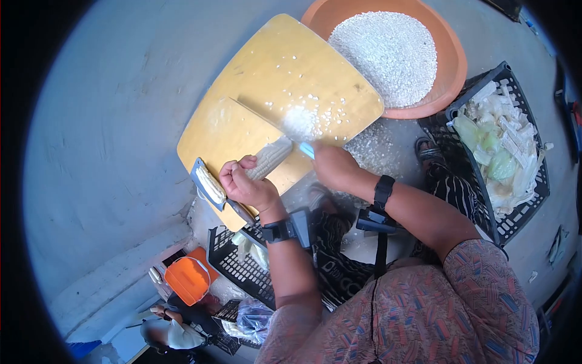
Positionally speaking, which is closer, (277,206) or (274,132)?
(277,206)

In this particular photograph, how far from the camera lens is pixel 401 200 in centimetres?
25.3

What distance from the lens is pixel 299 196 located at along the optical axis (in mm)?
825

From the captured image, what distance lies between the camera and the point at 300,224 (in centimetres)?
31.4

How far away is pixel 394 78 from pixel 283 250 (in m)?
0.542

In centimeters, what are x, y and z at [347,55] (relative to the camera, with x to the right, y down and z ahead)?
(12.4, -42.2, 44.8)

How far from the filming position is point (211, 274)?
1.045 m

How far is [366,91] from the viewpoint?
0.340 m

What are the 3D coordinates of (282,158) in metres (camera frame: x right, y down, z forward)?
(-0.052, -0.072, 0.380)

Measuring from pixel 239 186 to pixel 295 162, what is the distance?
19.2 centimetres

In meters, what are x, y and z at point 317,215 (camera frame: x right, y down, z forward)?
(0.031, 0.074, 0.605)

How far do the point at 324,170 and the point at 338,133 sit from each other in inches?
4.25

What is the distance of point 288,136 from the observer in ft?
1.361

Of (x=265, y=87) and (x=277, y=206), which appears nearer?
(x=277, y=206)

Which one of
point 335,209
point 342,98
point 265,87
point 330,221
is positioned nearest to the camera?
point 342,98

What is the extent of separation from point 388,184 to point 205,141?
52.5 centimetres

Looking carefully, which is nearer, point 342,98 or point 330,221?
point 342,98

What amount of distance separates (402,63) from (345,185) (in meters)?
0.459

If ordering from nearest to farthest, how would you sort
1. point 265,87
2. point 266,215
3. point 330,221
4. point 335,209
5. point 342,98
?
point 266,215, point 342,98, point 265,87, point 330,221, point 335,209

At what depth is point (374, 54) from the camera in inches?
15.54

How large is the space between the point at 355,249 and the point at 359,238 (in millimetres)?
62

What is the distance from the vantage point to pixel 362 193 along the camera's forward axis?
30.6cm

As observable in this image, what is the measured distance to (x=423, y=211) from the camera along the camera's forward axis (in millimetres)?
228
